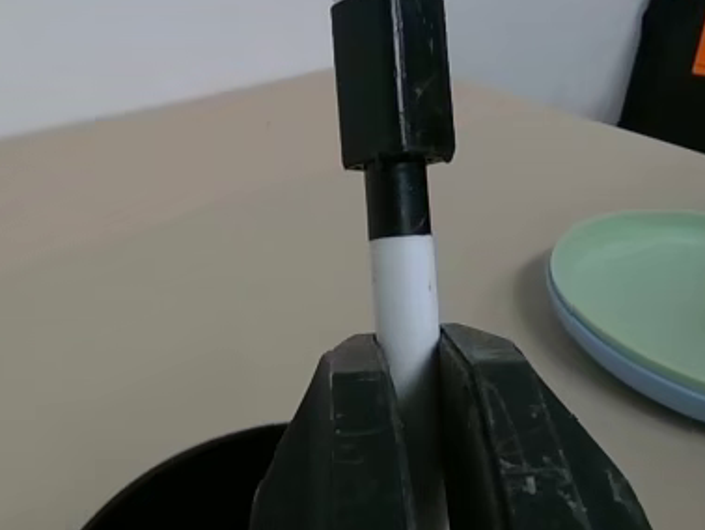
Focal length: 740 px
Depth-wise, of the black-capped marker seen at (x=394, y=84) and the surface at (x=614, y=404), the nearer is the black-capped marker seen at (x=394, y=84).
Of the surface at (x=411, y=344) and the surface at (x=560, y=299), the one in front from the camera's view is the surface at (x=411, y=344).
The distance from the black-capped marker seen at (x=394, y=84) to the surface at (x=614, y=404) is twenty-eight centimetres.
